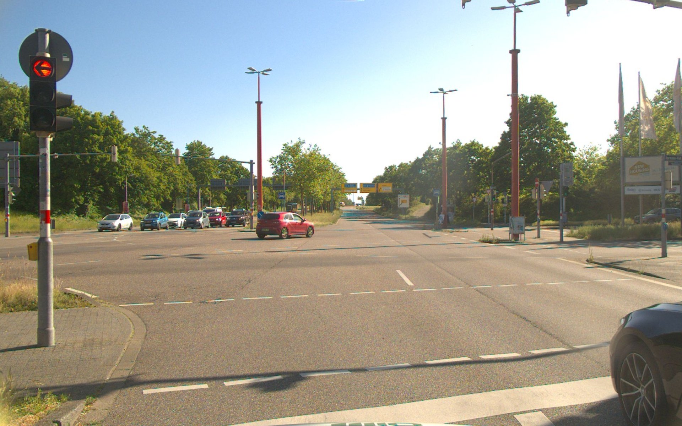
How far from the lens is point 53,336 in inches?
260

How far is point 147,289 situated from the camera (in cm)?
1146

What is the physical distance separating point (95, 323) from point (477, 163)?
68.0 m

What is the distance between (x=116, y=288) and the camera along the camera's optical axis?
11.8 metres

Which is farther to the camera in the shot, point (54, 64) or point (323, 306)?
point (323, 306)

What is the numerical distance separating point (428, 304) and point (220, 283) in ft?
15.7

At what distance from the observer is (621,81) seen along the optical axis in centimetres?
3513

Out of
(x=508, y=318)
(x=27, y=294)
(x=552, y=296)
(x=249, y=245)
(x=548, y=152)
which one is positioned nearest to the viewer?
(x=508, y=318)

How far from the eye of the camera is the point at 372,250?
73.7 feet

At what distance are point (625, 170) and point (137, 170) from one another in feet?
199

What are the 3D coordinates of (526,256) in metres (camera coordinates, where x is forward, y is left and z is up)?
(20.00, -6.26, -1.54)

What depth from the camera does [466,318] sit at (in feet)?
28.0

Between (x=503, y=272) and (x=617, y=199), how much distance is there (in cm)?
5984

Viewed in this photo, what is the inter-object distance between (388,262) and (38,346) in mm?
11875

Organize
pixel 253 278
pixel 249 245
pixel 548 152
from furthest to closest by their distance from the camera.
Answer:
pixel 548 152 > pixel 249 245 > pixel 253 278

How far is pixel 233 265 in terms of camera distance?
53.8ft

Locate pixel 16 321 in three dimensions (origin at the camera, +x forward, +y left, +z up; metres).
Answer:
(8.28, 4.77, -1.54)

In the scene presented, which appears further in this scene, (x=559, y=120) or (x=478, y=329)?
(x=559, y=120)

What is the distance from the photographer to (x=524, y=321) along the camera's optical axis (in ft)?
27.6

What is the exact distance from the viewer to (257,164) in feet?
157

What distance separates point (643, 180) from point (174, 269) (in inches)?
1180

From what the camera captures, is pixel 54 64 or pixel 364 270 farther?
pixel 364 270

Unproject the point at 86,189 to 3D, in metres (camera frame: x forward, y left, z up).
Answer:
(67.05, 30.47, 2.23)
